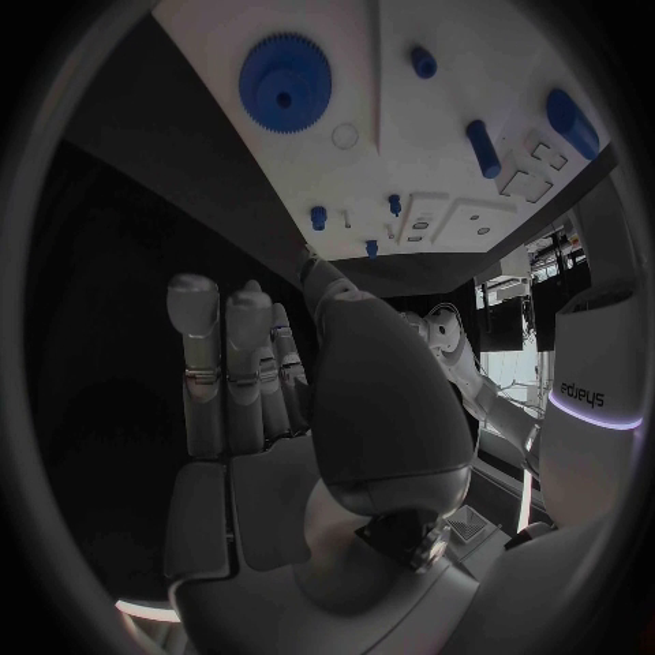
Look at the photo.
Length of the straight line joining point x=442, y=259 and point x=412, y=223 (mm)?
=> 210
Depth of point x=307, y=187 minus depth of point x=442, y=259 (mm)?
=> -191
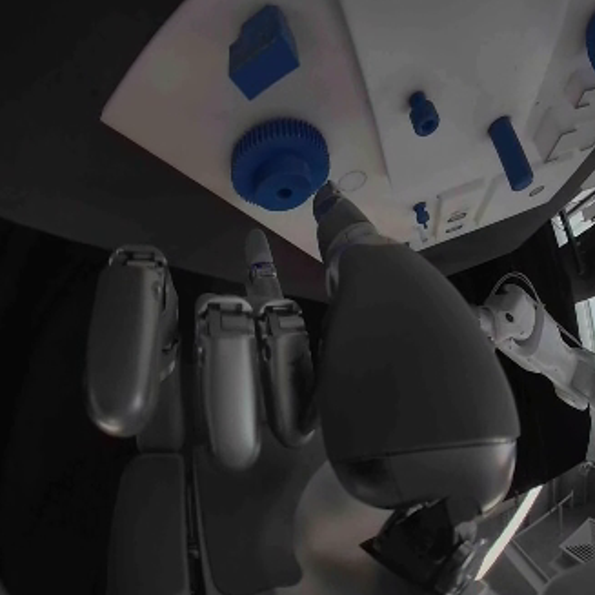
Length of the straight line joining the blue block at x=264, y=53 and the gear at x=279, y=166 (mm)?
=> 63
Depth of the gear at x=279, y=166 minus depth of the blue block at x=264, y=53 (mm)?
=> 62
